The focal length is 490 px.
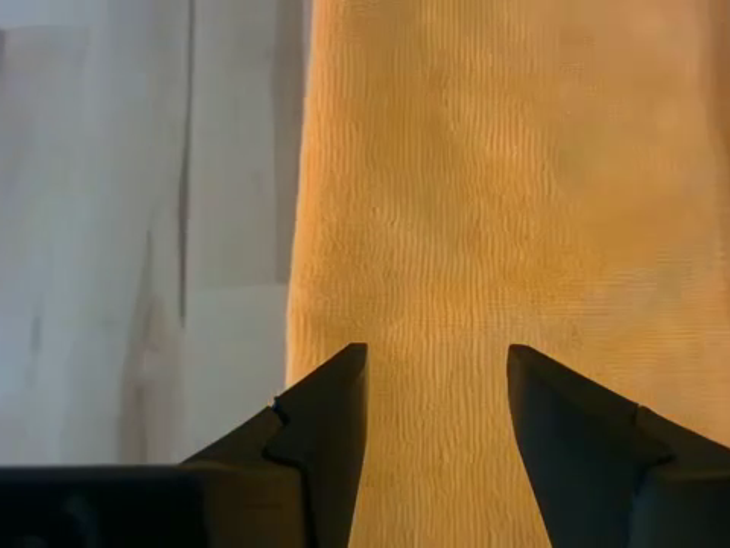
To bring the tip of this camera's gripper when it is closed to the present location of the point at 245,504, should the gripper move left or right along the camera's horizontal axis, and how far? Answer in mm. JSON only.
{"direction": "left", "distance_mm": 27}

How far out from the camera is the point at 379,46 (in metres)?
0.180

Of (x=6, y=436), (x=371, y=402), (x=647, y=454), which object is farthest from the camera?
(x=6, y=436)

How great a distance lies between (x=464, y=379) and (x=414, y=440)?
0.025 metres

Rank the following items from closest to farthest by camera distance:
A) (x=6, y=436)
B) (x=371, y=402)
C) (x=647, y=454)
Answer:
1. (x=647, y=454)
2. (x=371, y=402)
3. (x=6, y=436)

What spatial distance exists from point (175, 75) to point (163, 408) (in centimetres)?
12.5

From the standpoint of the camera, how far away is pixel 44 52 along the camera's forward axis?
0.666 feet

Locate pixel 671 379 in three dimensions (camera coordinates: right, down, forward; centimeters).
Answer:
(9.8, 3.4, 15.1)

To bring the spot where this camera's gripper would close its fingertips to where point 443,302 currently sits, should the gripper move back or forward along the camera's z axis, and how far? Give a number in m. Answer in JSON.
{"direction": "forward", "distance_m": 0.053}

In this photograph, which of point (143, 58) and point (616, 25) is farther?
point (143, 58)

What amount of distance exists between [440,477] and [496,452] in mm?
19

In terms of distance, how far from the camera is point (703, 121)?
0.160m

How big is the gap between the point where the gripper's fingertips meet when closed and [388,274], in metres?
0.058

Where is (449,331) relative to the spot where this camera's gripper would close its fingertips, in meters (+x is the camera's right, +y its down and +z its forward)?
(0.011, -0.001, 0.051)

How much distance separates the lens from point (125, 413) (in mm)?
175

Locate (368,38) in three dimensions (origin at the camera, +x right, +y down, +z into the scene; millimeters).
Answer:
(2, -86, 181)

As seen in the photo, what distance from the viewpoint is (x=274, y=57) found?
0.190 m

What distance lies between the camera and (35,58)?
8.00 inches

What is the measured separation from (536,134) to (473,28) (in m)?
0.047

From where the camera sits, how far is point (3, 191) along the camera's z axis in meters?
0.195

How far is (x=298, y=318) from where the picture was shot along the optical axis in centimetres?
16.4

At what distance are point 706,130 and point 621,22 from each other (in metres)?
0.049

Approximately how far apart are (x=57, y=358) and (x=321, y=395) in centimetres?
14.6

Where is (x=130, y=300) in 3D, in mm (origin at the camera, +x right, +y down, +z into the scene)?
(-84, 10, 181)

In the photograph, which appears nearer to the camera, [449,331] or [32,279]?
[449,331]

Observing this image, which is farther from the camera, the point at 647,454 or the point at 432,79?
the point at 432,79

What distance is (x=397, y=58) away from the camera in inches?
7.04
